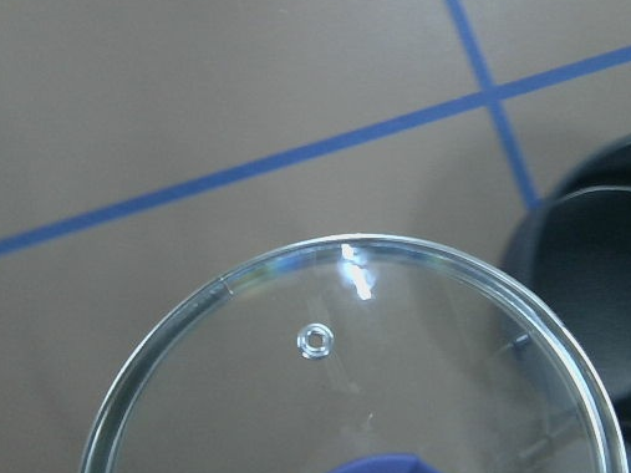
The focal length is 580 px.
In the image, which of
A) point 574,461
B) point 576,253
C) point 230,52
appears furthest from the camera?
point 230,52

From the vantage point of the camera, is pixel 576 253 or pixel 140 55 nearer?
pixel 576 253

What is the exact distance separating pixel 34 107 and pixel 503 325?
0.343m

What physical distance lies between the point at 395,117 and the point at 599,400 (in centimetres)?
23.1

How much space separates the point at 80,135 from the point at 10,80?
65 mm

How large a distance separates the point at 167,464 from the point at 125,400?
3.0cm

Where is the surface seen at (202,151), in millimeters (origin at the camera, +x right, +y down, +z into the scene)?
(-75, -57, 389)

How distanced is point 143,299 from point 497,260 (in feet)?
0.751

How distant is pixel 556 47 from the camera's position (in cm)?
37.5

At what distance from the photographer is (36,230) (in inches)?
15.48

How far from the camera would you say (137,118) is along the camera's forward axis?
396mm

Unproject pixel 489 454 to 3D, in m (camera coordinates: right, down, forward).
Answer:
(0.069, 0.087, 0.225)

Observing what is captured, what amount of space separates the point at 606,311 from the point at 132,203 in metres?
0.312

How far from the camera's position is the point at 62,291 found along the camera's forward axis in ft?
1.269

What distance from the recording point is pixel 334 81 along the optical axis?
0.386 m

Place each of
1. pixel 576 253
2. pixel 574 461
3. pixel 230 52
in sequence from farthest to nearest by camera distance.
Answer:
pixel 230 52 → pixel 576 253 → pixel 574 461

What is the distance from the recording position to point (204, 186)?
0.386m

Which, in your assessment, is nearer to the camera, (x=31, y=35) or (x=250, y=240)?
(x=250, y=240)

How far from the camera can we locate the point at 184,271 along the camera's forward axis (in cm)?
38.0

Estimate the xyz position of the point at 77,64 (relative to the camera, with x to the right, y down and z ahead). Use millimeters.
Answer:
(-162, -118, 405)

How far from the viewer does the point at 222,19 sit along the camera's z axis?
398mm

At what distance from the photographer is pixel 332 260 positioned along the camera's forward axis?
22.3cm

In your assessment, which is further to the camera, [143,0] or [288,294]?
[143,0]
